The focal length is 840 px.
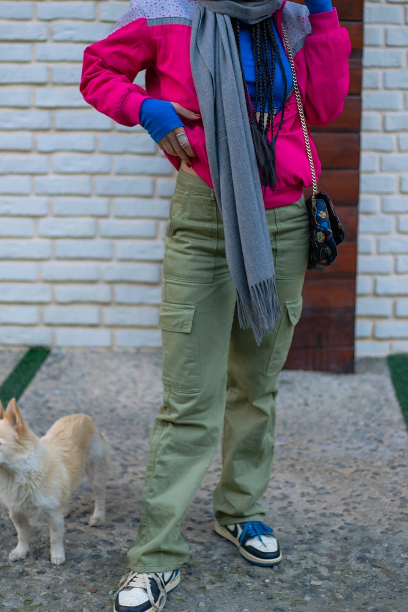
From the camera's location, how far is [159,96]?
8.30 ft

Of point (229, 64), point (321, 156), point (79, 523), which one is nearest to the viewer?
point (229, 64)

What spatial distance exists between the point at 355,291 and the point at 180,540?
2.10m

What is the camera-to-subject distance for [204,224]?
2509 mm

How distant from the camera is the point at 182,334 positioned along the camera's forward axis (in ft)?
8.25

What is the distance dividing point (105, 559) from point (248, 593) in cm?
51

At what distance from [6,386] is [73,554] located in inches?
57.6

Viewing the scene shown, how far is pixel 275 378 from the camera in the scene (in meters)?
2.80

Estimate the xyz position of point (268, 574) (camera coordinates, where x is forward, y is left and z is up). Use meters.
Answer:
(2.83, -0.22, -0.89)

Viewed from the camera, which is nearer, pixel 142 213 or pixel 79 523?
pixel 79 523

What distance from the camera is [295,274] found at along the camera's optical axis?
8.67ft

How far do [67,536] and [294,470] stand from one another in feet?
3.35

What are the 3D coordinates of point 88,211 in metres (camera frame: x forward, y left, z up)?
(4.52, 0.63, 0.51)

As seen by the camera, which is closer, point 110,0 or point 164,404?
point 164,404

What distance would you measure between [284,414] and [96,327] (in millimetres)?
1218

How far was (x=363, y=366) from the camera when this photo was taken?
15.1 feet

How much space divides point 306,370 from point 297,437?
71 cm

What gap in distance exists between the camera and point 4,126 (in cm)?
444

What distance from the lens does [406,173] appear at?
4.51 m

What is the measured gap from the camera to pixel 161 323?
2.57 metres

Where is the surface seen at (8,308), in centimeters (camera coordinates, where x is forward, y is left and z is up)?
(462, 108, -1)

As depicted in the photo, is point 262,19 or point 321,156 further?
point 321,156

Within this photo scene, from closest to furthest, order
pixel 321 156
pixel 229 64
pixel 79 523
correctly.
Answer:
pixel 229 64 < pixel 79 523 < pixel 321 156
